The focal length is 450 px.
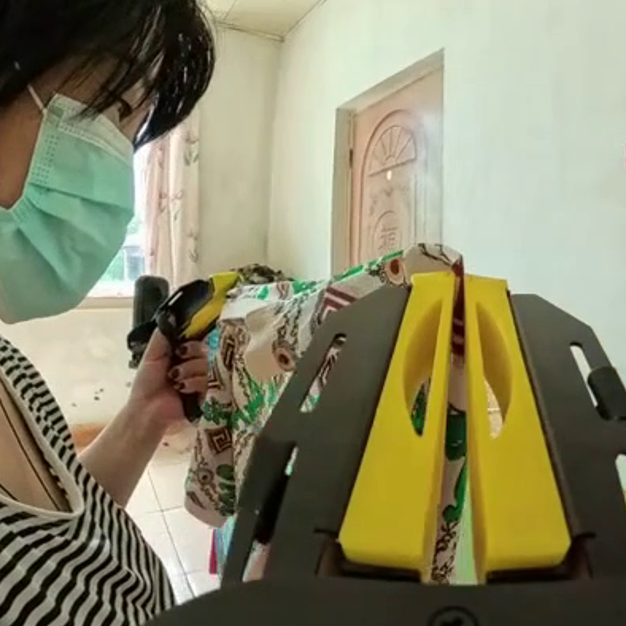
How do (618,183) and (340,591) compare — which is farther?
(618,183)

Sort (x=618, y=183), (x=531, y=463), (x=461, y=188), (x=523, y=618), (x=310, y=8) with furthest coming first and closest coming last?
1. (x=310, y=8)
2. (x=461, y=188)
3. (x=618, y=183)
4. (x=531, y=463)
5. (x=523, y=618)

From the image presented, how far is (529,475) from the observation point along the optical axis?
0.064 meters

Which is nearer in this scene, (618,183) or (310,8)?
(618,183)

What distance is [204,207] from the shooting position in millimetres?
3801

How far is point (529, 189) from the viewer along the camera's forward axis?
157.6 centimetres

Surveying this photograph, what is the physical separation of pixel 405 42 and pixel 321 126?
1013mm

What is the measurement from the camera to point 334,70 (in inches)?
119.13

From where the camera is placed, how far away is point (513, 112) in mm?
1629

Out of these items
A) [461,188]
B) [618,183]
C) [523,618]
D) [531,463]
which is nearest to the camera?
[523,618]

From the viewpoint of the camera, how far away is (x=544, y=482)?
0.203 ft

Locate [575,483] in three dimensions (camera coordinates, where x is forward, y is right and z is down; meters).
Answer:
(0.060, 0.040, 0.028)

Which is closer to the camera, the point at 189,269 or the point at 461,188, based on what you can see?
the point at 461,188

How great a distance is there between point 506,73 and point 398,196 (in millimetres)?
991

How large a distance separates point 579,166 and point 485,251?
56.5 cm

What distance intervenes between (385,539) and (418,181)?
96.69 inches

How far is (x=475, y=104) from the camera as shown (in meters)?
1.830

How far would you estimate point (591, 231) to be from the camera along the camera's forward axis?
1.332m

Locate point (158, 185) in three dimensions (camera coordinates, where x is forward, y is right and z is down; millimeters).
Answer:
(3483, -1275, -978)

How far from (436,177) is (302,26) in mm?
2430

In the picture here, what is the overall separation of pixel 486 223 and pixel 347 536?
1.928 m

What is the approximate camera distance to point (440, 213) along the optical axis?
84.73 inches

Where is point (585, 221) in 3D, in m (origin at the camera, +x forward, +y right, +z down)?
(1.356, 0.956, -0.329)
